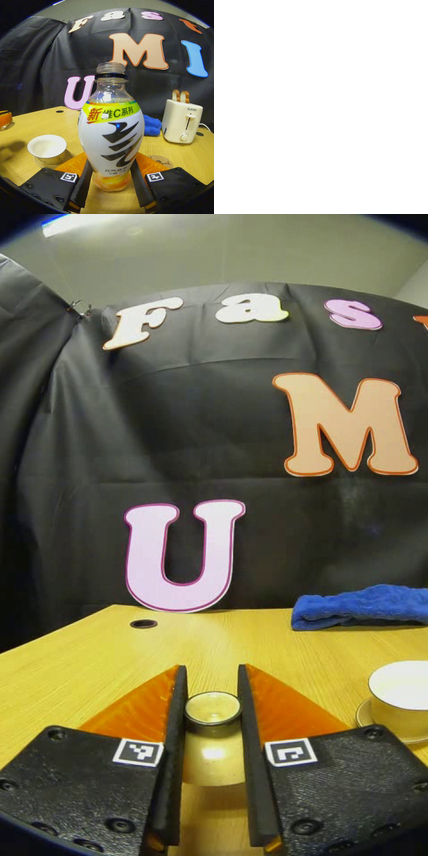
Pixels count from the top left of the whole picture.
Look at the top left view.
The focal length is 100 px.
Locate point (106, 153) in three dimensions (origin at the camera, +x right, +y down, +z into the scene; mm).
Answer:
(-1, 41, 66)

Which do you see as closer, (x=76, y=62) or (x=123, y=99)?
(x=123, y=99)

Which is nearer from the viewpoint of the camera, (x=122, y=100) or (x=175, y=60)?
(x=122, y=100)

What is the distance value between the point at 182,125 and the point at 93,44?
2.759ft

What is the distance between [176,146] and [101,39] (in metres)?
0.90

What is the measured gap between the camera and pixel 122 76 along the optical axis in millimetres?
83

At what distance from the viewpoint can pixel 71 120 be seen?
0.50 meters

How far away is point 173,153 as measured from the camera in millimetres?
212

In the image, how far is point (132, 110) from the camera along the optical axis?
0.237 ft

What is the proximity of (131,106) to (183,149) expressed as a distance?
0.33m

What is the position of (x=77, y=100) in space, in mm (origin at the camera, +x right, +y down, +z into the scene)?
(-243, -61, 763)

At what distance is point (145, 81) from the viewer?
1.727 ft

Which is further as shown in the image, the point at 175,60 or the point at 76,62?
the point at 76,62

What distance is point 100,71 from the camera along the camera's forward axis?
0.281ft

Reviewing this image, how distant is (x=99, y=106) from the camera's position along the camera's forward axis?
0.07 meters

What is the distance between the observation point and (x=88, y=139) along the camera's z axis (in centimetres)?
6.8

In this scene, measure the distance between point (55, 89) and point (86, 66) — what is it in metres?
0.41
